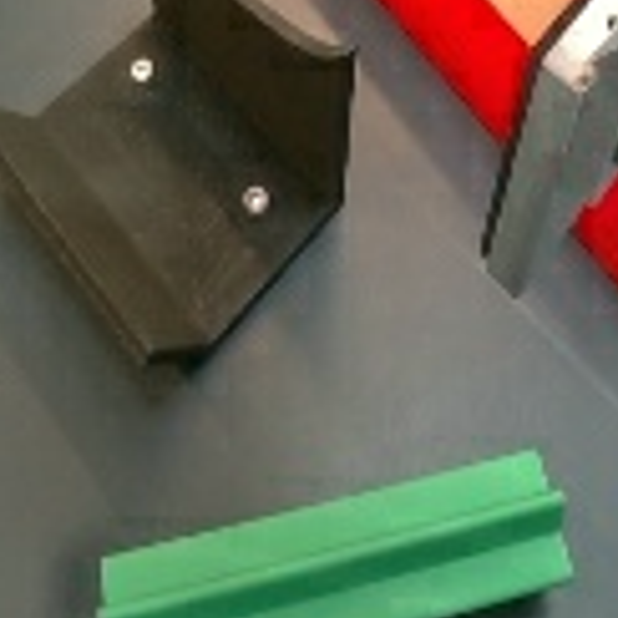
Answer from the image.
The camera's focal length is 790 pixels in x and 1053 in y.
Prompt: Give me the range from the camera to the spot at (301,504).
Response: 295 millimeters.

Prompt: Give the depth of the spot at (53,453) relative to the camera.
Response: 299 millimeters.

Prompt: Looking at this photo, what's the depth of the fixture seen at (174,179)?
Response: 337 millimeters.

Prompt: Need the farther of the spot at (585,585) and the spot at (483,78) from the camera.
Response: The spot at (483,78).

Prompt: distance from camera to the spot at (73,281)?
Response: 325 millimeters.

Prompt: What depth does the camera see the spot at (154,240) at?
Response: 326 millimeters.

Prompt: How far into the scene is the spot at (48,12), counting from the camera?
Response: 380 millimeters.

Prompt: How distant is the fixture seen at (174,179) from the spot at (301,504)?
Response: 117 millimeters.

